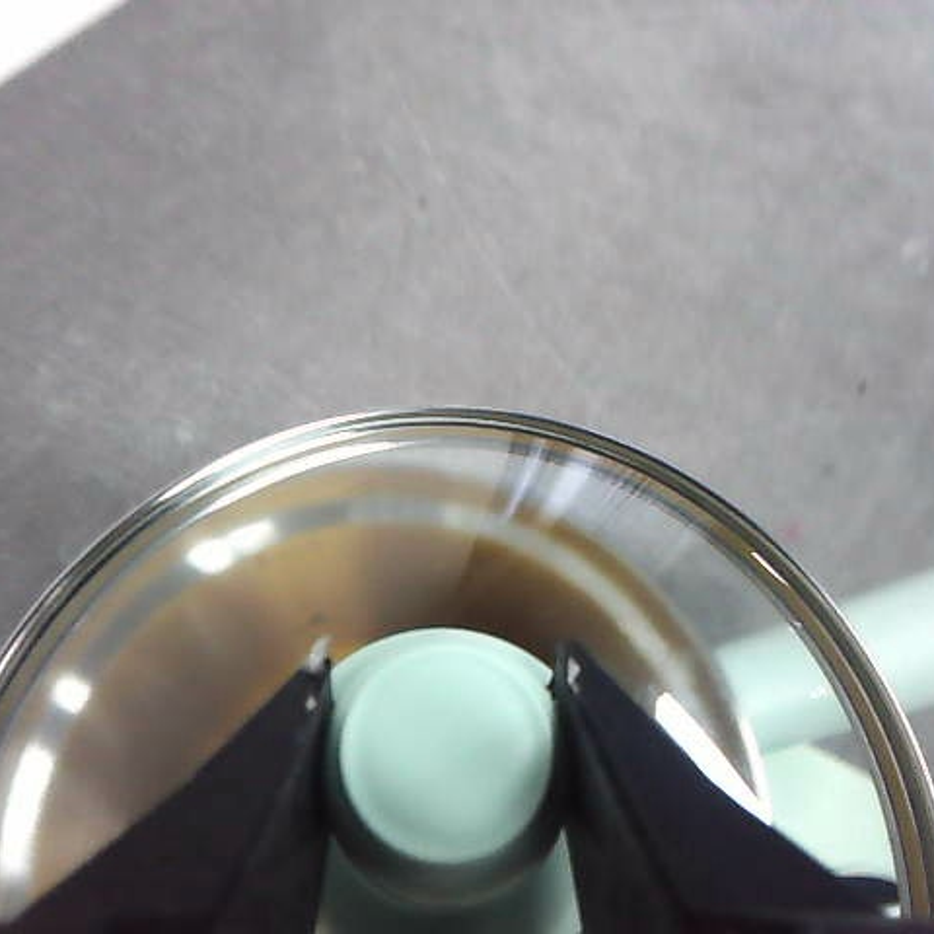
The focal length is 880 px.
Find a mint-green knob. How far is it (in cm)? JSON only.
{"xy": [440, 757], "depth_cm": 10.2}
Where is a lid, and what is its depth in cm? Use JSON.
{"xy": [355, 530], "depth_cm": 17.2}
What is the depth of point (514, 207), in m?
0.477
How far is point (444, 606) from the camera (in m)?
0.171
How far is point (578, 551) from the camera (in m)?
0.175
